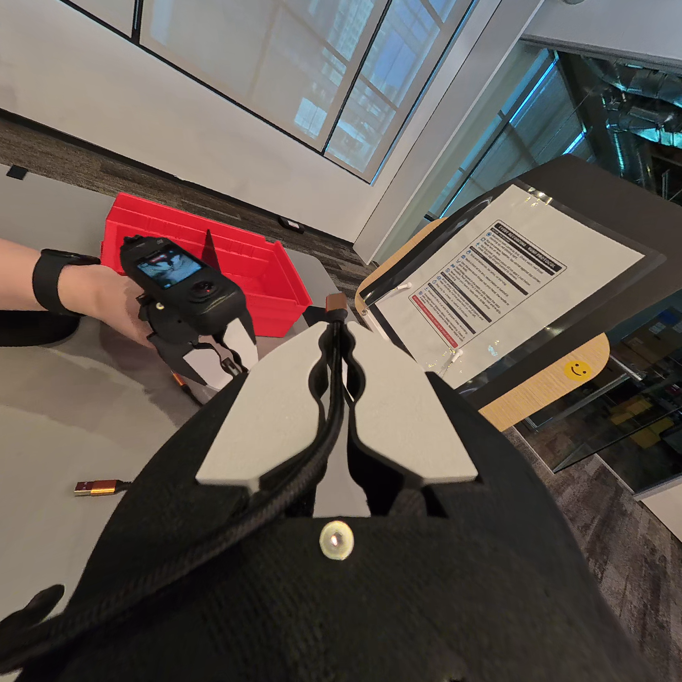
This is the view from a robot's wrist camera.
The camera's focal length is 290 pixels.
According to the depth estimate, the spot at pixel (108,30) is 1.79 m from the camera.
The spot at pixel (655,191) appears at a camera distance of 4.44 m.
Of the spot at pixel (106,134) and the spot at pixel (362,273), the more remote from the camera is the spot at pixel (362,273).
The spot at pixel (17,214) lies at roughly 0.45 m from the camera.
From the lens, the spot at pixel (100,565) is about 0.05 m away.
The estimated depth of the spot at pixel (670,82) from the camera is 2.38 m.
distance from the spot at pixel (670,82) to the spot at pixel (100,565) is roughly 4.24 m
